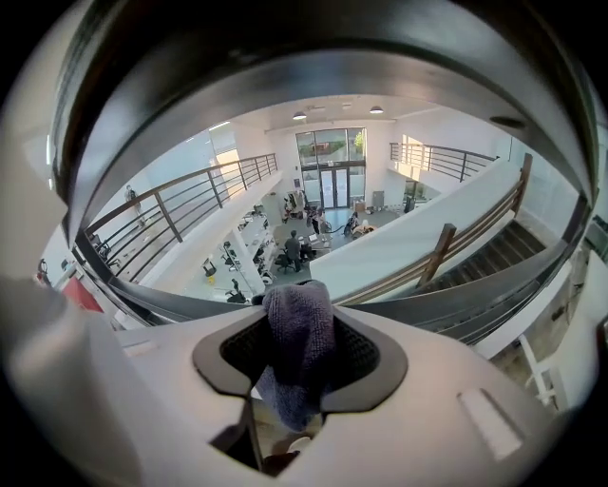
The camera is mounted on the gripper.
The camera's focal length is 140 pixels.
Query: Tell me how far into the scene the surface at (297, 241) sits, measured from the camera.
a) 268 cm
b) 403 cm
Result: b
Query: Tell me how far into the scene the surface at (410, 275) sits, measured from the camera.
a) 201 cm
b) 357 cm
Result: a
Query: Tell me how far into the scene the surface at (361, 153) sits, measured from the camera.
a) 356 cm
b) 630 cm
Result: b
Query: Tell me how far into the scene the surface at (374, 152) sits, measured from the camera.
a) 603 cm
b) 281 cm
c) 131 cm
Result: a
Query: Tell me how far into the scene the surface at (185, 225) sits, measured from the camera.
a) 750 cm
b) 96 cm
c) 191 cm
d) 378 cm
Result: c
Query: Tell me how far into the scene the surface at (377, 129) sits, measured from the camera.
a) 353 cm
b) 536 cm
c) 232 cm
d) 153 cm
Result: b
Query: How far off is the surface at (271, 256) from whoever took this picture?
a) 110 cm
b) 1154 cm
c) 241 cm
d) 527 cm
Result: d
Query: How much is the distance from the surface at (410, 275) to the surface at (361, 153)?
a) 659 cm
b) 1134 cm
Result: a
